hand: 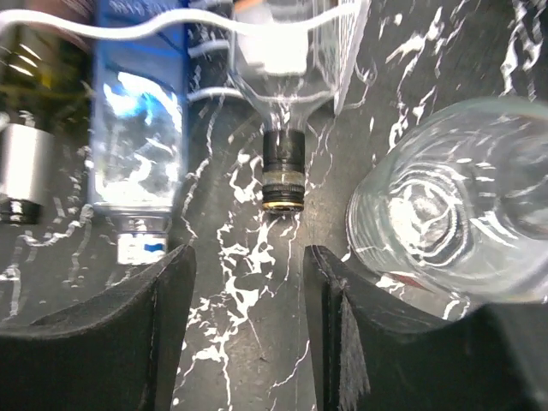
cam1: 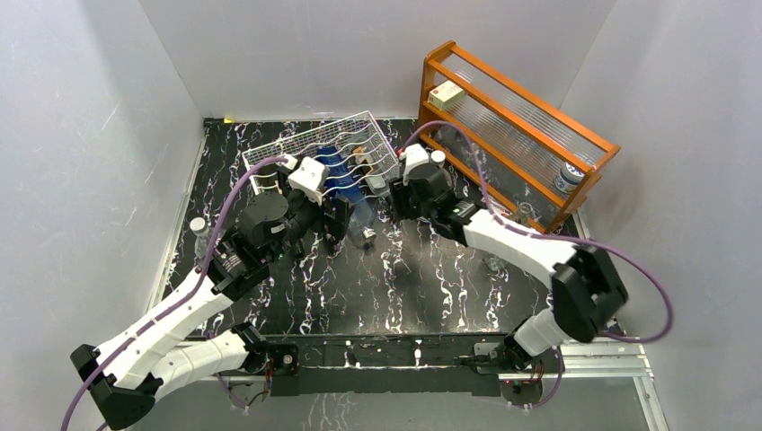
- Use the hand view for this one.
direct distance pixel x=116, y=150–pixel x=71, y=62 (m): 0.09
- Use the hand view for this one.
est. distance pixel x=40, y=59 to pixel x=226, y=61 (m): 0.14
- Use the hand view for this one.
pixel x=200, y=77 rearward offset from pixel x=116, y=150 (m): 0.08
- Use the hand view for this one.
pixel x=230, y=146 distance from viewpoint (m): 0.31
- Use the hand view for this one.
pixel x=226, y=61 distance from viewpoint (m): 0.32
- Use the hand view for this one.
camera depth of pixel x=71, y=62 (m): 0.27
